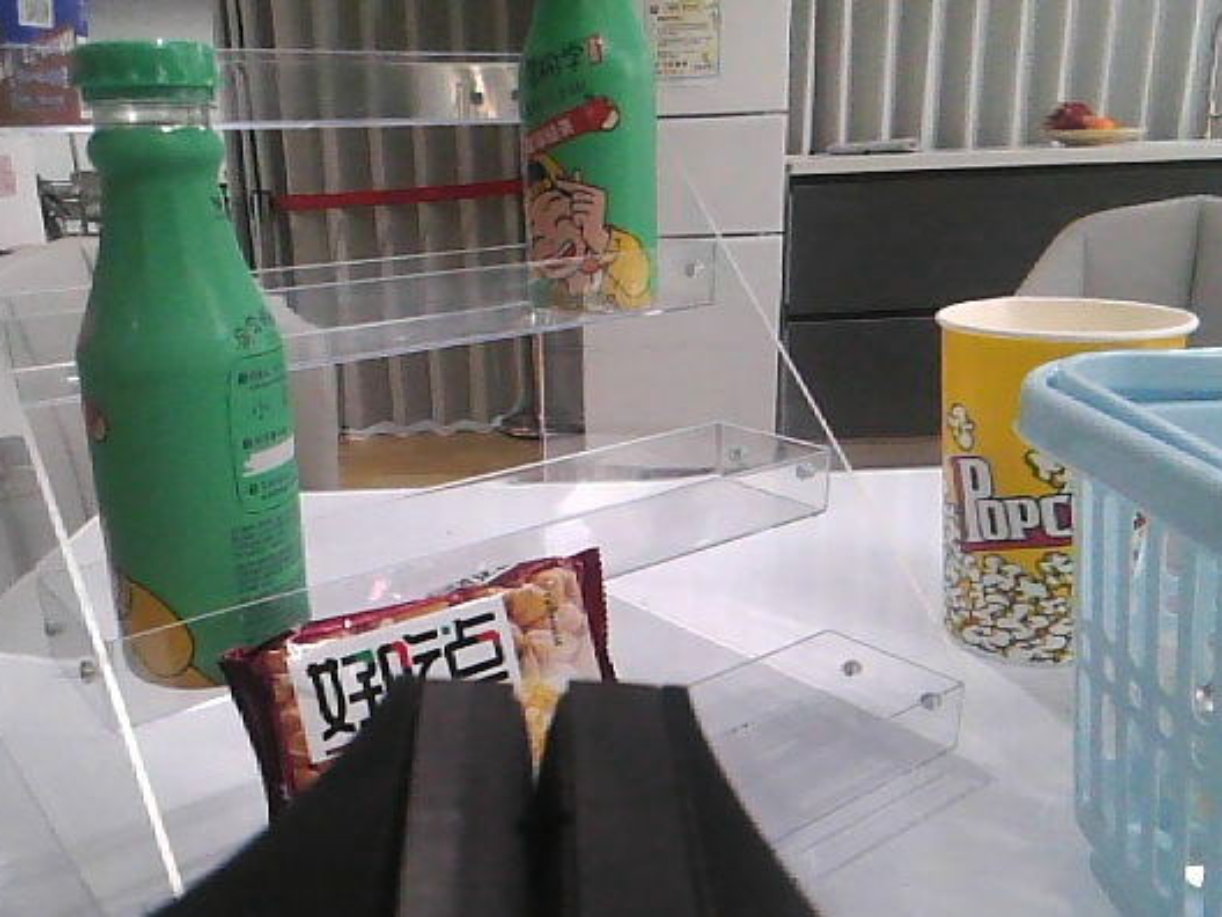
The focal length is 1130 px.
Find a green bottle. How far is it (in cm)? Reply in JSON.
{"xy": [181, 364], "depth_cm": 34.9}
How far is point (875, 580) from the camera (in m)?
0.720
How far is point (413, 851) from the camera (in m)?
0.084
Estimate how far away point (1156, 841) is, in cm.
37.4
